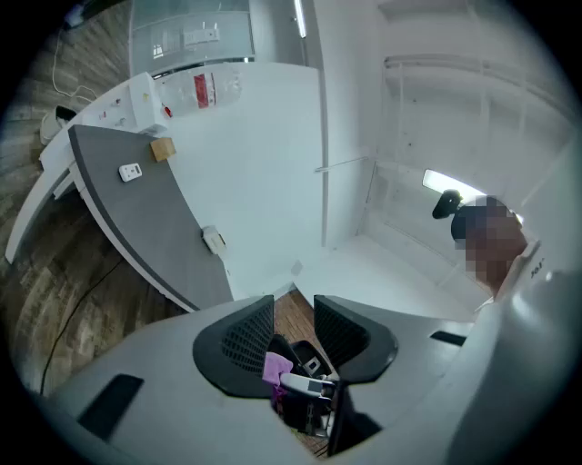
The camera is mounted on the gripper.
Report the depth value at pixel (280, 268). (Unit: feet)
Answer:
6.1 ft
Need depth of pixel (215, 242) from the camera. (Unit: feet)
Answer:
3.3 ft
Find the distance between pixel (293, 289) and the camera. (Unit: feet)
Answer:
6.7 ft
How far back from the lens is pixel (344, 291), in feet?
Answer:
5.9 ft
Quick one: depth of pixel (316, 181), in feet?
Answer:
4.8 ft
